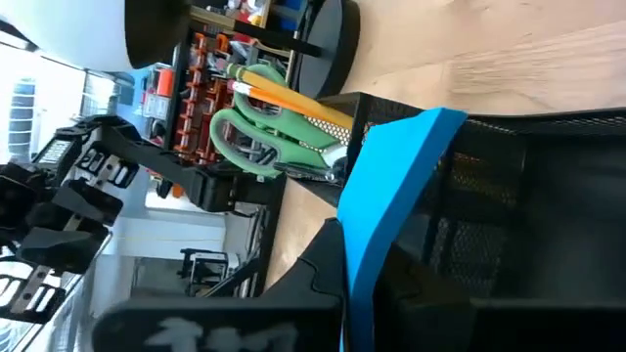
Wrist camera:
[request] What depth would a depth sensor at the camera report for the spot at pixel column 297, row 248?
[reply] 47.9 cm
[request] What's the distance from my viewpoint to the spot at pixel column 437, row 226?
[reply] 15.8 cm
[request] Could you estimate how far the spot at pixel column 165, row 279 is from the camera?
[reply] 509.3 cm
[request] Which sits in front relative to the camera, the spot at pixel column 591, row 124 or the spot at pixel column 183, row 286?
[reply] the spot at pixel column 591, row 124
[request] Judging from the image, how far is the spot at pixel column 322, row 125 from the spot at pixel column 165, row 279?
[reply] 568.5 cm
